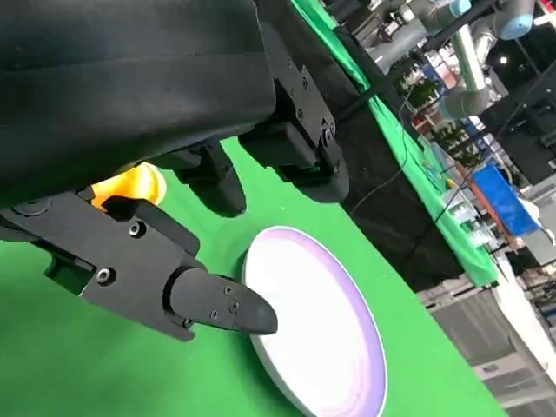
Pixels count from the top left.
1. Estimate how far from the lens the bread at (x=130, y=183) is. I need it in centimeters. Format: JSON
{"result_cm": 21.8}
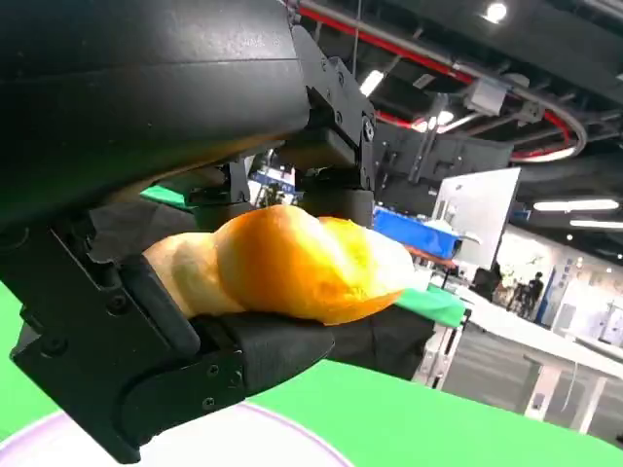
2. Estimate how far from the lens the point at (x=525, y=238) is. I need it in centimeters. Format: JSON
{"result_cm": 491.6}
